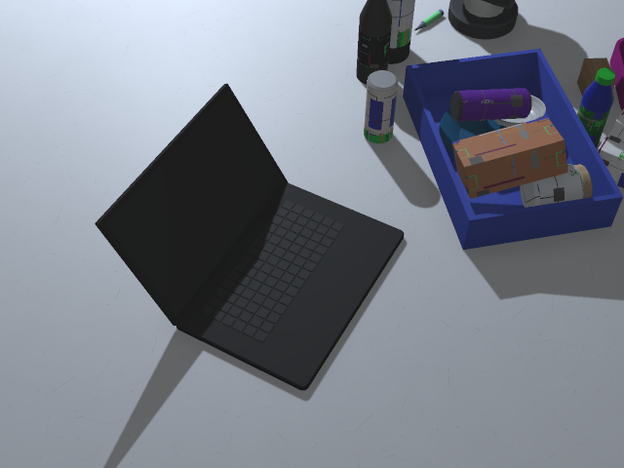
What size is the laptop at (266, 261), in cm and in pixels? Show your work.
Physical size ≈ 38.3 cm
Endpoints: (150, 163), (345, 327)
Size in pixels = sqrt((345 - 150)^2 + (327 - 163)^2) = 255 px
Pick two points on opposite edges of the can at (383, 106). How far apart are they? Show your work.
Physical size ≈ 5.1 cm
Endpoints: (366, 105), (395, 107)
Size in pixels = sqrt((395 - 366)^2 + (107 - 105)^2) = 29 px
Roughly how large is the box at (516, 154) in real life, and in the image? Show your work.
Physical size ≈ 17.6 cm
Endpoints: (457, 171), (563, 142)
Size in pixels = sqrt((563 - 457)^2 + (171 - 142)^2) = 110 px
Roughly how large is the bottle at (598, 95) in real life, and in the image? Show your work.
Physical size ≈ 11.7 cm
Endpoints: (586, 131), (608, 68)
Size in pixels = sqrt((608 - 586)^2 + (131 - 68)^2) = 67 px
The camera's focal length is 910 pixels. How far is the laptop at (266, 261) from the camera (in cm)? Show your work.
Distance from the camera = focal length * physical size / size in pixels = 910 * 38.3 / 255 = 136.7 cm
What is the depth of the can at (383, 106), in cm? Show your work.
Distance from the camera = focal length * physical size / size in pixels = 910 * 5.1 / 29 = 160.0 cm
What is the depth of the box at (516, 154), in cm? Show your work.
Distance from the camera = focal length * physical size / size in pixels = 910 * 17.6 / 110 = 145.6 cm
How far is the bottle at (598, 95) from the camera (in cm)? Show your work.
Distance from the camera = focal length * physical size / size in pixels = 910 * 11.7 / 67 = 158.9 cm
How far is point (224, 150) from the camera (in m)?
1.45
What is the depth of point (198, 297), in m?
1.41
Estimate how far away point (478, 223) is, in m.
1.44
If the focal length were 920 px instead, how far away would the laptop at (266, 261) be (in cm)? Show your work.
Distance from the camera = focal length * physical size / size in pixels = 920 * 38.3 / 255 = 138.2 cm
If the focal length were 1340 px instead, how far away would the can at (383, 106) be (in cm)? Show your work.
Distance from the camera = focal length * physical size / size in pixels = 1340 * 5.1 / 29 = 235.7 cm
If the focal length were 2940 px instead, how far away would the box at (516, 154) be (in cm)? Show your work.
Distance from the camera = focal length * physical size / size in pixels = 2940 * 17.6 / 110 = 470.4 cm
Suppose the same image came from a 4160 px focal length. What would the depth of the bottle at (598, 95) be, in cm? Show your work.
Distance from the camera = focal length * physical size / size in pixels = 4160 * 11.7 / 67 = 726.4 cm
